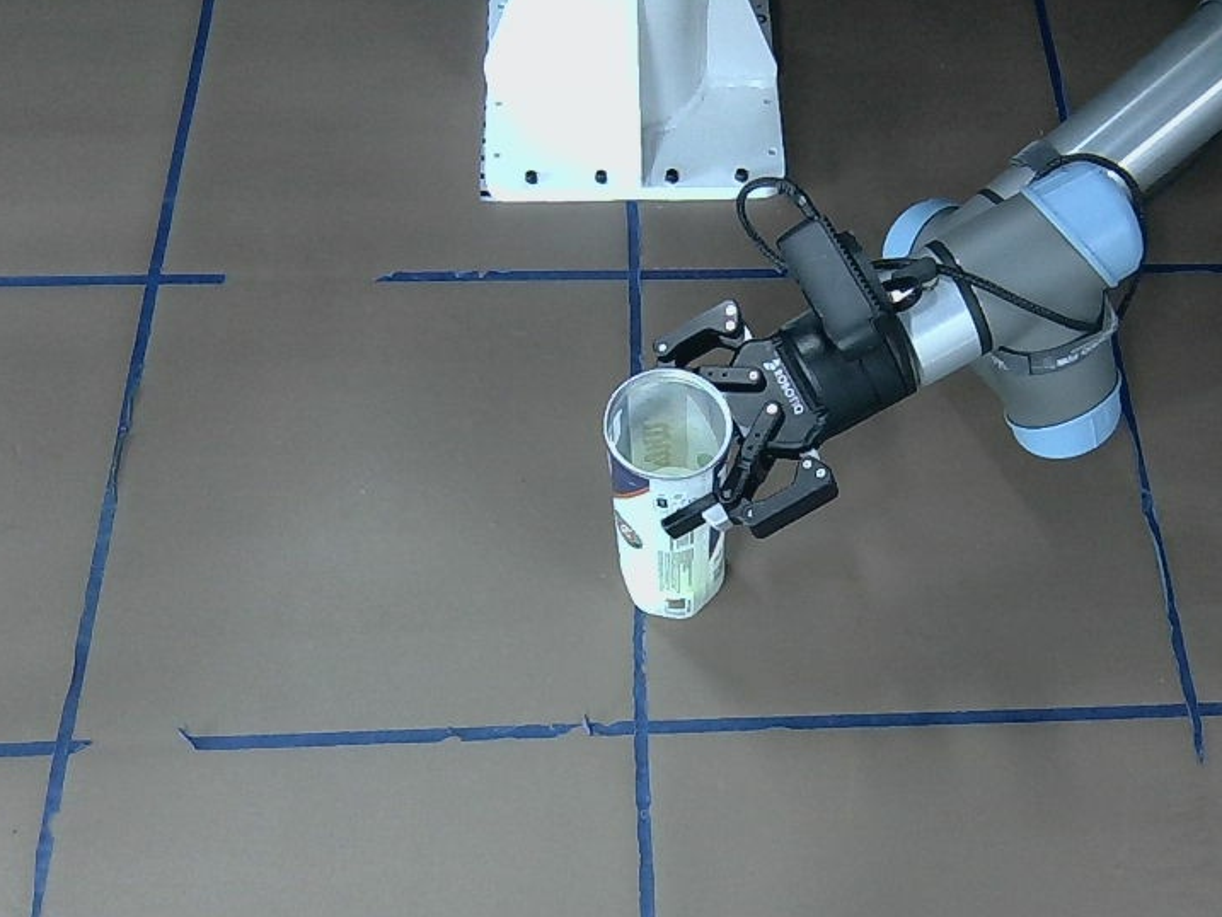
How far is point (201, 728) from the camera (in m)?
0.818
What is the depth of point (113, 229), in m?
0.990
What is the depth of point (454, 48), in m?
1.087
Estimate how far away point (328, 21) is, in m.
1.099
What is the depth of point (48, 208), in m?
0.996
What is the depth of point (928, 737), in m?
0.843
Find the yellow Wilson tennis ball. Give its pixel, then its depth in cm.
(660, 440), 76.5 cm
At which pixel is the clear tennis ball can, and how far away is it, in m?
(668, 432), 0.762 m
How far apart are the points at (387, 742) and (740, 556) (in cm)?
28.8
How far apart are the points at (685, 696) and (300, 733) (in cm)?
27.0
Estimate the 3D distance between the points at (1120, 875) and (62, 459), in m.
0.841
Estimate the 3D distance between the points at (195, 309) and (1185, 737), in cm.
84.3
